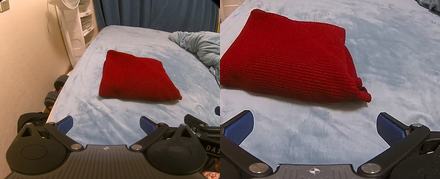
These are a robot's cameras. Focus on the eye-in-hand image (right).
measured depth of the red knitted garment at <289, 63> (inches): 14
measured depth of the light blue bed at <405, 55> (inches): 21
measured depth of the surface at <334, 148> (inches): 13
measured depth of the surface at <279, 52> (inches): 15
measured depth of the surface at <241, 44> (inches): 16
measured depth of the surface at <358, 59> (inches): 20
